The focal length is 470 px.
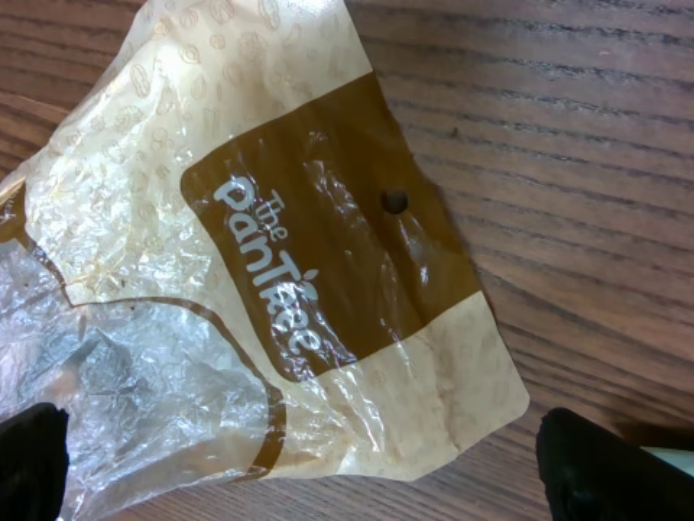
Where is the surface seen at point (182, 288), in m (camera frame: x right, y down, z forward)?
(-0.049, 0.008, 0.137)

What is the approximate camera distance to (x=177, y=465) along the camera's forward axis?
5.98 inches

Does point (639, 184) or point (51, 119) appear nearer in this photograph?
point (639, 184)

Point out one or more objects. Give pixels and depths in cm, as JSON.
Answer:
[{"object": "brown snack bag", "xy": [217, 275], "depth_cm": 13.5}]

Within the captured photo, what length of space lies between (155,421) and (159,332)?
3.2 centimetres

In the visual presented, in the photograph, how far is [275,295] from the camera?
0.131 metres

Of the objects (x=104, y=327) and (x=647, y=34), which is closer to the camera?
(x=647, y=34)

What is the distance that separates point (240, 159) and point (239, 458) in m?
0.096

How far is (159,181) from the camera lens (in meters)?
0.126

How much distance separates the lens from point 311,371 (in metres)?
0.138

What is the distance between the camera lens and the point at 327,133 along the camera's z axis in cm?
12.7

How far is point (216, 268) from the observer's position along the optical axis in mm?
134

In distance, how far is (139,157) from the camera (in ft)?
0.407

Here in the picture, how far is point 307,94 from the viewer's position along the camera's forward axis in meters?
0.128

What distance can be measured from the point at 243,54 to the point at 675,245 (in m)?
0.125

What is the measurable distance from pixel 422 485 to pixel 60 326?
0.434 ft

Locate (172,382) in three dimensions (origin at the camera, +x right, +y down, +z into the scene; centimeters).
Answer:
(-5.7, 4.0, 14.9)
